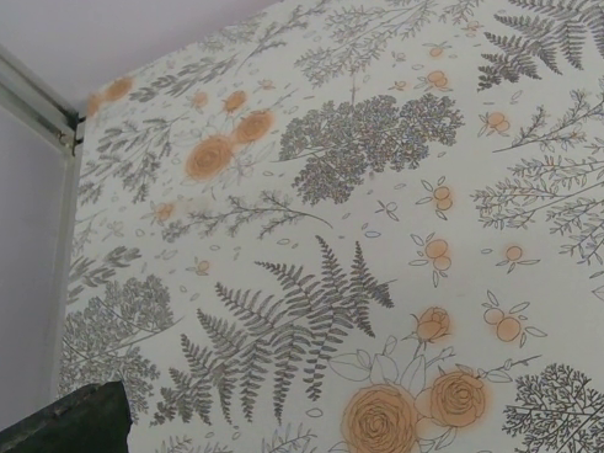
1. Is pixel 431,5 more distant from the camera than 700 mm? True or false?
false
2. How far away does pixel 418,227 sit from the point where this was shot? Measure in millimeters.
307 mm
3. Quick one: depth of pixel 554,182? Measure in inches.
11.2 in
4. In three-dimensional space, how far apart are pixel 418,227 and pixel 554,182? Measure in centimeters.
8.0 cm
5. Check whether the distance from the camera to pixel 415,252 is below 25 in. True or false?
true
